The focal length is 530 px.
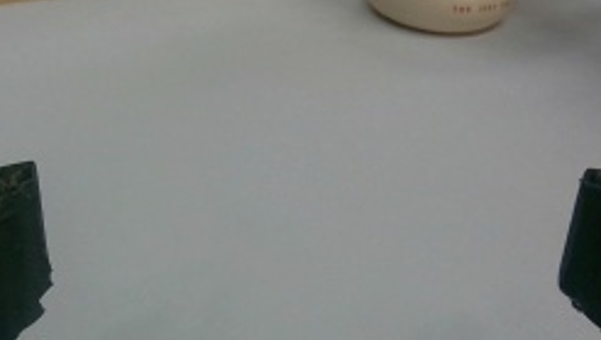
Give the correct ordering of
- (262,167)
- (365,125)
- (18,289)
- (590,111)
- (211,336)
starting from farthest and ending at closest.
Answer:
(590,111) → (365,125) → (262,167) → (211,336) → (18,289)

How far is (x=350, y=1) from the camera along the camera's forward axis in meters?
0.41

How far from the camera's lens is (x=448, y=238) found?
8.60 inches

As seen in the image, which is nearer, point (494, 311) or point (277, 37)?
point (494, 311)

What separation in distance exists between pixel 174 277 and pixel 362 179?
0.318ft

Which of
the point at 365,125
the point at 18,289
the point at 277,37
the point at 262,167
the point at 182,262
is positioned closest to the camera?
the point at 18,289

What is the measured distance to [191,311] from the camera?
0.18m

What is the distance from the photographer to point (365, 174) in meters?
0.24

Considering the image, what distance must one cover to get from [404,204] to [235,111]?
102mm

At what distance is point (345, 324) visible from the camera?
18.2 cm

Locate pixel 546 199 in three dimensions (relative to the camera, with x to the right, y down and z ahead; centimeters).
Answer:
(10.7, 1.3, 24.3)

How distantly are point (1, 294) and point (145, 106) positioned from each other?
0.700ft

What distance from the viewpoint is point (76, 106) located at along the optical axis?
0.27 m

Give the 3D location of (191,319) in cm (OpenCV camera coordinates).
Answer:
(-3.7, 5.1, 17.8)

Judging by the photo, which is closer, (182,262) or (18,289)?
(18,289)

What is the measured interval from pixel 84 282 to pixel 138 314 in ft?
0.08

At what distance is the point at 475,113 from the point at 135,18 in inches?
9.10

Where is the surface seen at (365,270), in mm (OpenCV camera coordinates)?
(24, 37, 202)

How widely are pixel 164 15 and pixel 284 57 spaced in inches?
4.02

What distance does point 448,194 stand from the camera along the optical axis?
0.787 ft

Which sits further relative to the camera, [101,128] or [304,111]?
[304,111]

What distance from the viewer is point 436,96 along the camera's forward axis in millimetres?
305

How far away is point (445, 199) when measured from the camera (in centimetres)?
23.7
